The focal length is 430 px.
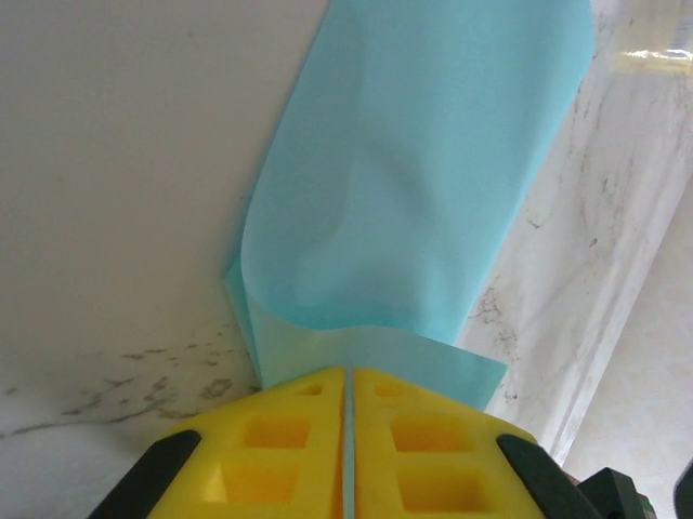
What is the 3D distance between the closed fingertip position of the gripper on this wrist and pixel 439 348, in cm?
3.4

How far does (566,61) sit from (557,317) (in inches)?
6.45

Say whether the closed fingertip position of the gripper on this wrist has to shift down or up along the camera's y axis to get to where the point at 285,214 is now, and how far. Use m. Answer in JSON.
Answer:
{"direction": "up", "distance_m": 0.037}

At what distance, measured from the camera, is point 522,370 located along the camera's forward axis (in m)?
0.236

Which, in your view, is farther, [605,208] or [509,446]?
[605,208]

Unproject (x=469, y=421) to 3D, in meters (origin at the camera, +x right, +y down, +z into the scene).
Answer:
(0.020, 0.026, 0.067)

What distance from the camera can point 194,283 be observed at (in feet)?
0.209

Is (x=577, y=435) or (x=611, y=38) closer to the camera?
(x=611, y=38)

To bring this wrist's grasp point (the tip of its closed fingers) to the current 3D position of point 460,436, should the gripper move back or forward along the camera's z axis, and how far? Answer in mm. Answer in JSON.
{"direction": "back", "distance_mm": 31}

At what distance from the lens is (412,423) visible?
0.070 meters

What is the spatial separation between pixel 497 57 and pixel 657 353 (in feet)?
2.177

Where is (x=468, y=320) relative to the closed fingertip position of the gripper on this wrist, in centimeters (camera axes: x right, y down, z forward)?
(4.3, -0.7, 5.5)

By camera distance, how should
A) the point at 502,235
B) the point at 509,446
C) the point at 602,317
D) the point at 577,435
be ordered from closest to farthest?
the point at 509,446 < the point at 502,235 < the point at 602,317 < the point at 577,435

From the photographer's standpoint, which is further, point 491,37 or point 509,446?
point 491,37

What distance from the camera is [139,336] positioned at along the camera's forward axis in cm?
6.0

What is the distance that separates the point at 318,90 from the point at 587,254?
245 millimetres

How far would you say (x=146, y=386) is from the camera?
6.4cm

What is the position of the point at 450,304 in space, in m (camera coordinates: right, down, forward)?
(0.032, 0.014, 0.130)

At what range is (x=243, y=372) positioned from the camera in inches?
3.05

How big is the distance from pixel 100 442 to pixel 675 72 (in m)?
0.356

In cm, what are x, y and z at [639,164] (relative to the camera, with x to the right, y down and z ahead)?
(19.9, -6.3, 28.4)

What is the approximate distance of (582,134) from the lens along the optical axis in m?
0.174

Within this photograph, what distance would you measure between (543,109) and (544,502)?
0.120 meters

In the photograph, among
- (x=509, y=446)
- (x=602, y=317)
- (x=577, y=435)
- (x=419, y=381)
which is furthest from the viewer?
(x=577, y=435)

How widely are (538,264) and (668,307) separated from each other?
0.554m

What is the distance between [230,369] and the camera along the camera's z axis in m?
0.075

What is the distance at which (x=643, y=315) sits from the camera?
2.000ft
